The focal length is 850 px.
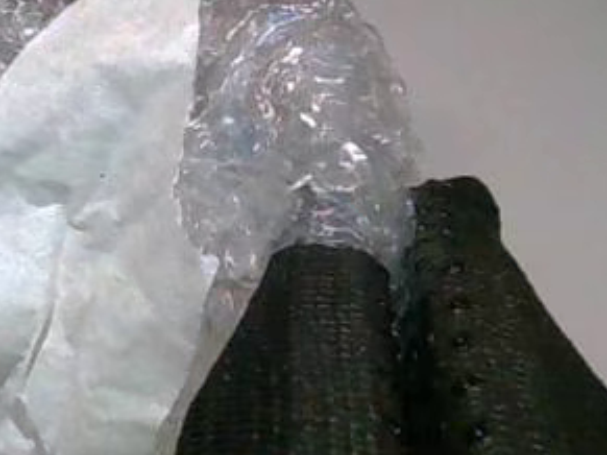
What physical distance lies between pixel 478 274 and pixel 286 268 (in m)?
0.02

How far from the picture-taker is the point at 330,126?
0.10 m

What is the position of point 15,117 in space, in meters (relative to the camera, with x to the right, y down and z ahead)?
(-0.037, -0.014, 0.109)

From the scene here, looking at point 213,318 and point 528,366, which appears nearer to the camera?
point 528,366

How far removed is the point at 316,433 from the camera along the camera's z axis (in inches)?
2.41

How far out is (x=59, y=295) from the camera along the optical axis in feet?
0.37

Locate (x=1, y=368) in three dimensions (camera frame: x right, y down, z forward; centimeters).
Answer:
(-4.0, 1.8, 11.6)

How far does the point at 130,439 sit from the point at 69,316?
0.059 feet

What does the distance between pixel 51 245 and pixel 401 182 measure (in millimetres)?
49

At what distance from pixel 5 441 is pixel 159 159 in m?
0.05

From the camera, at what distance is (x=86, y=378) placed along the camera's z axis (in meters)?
0.11

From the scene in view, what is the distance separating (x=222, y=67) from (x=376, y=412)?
53 mm

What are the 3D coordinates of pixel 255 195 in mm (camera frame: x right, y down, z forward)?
(-5, -4, 96)

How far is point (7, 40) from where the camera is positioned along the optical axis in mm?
119

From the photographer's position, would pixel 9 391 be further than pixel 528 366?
Yes

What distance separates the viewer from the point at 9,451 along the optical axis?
119 millimetres

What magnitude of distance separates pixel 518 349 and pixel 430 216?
0.089 ft

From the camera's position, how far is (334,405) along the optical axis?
0.06 m

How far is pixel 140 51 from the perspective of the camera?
4.13 inches

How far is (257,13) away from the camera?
10.5cm

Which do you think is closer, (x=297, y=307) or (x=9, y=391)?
(x=297, y=307)
